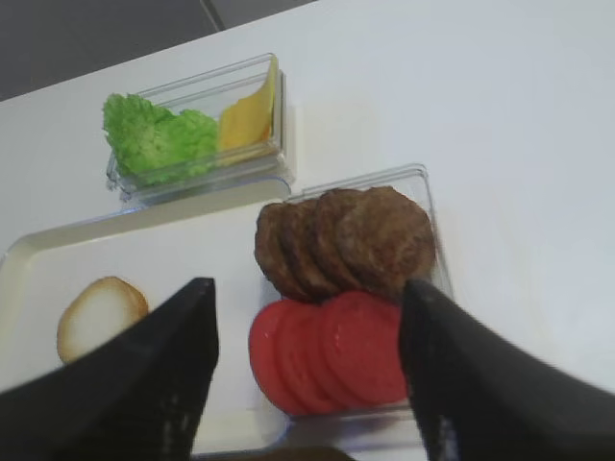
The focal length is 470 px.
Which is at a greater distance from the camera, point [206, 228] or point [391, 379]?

point [206, 228]

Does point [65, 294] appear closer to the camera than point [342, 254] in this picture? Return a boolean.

False

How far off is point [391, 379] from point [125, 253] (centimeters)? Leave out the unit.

33.6

